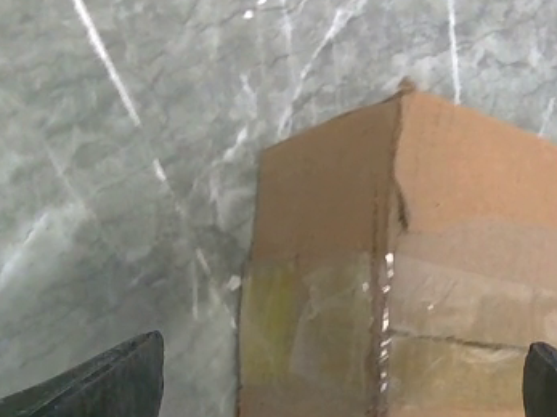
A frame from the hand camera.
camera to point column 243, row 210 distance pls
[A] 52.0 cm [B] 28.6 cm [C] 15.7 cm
[B] 28.6 cm

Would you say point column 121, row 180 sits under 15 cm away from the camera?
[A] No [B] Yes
[A] No

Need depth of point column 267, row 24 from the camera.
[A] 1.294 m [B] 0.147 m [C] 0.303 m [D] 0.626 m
[C] 0.303 m

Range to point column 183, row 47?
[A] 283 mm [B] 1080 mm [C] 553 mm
[A] 283 mm

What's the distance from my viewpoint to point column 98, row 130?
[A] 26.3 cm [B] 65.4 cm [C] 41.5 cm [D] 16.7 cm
[A] 26.3 cm

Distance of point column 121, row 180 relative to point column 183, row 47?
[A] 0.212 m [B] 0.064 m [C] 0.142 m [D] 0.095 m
[B] 0.064 m

